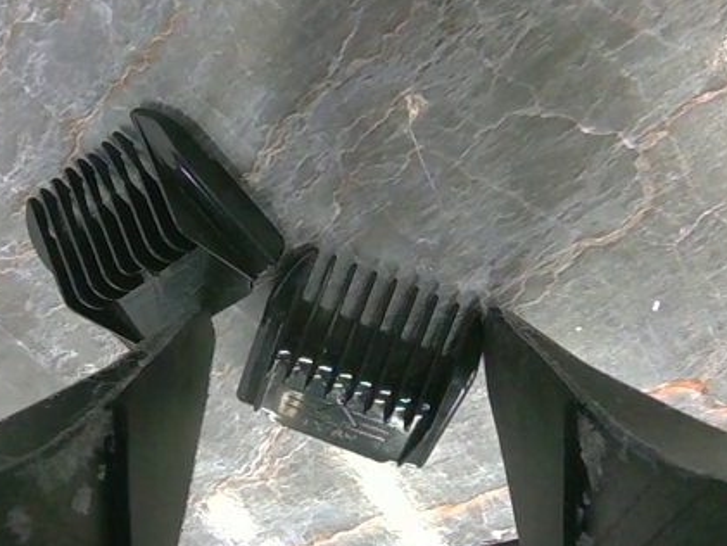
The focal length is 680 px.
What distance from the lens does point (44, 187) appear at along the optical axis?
0.502 ft

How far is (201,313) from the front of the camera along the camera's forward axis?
5.55 inches

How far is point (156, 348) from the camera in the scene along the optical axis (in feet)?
0.387

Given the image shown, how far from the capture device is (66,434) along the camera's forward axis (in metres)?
0.083

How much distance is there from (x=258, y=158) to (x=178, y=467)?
0.062 m

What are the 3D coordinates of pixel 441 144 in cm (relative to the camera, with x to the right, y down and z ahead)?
(1.5, -2.5, 13.1)

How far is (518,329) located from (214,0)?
0.276 feet

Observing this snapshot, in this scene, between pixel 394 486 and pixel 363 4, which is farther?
pixel 394 486

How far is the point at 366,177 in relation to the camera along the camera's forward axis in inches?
5.41

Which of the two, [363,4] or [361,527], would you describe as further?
[361,527]

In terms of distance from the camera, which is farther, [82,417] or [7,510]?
[82,417]

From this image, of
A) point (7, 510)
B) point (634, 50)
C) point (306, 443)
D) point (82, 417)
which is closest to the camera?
point (7, 510)

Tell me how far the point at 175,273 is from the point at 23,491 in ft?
0.267

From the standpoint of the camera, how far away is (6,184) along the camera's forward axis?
0.154 m

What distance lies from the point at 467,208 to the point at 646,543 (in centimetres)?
7.9

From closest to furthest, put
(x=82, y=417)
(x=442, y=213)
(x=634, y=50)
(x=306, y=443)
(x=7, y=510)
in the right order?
(x=7, y=510) < (x=82, y=417) < (x=634, y=50) < (x=442, y=213) < (x=306, y=443)

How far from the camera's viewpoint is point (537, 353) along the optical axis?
4.44 inches

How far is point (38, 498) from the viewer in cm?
6.9

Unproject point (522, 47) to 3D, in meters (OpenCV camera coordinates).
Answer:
(0.028, -0.040, 0.118)

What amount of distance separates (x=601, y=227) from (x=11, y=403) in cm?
16.9

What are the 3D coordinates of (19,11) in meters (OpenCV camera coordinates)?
(-0.069, -0.052, 0.130)

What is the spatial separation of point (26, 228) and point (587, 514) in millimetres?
138

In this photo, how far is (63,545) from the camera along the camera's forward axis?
0.075 m
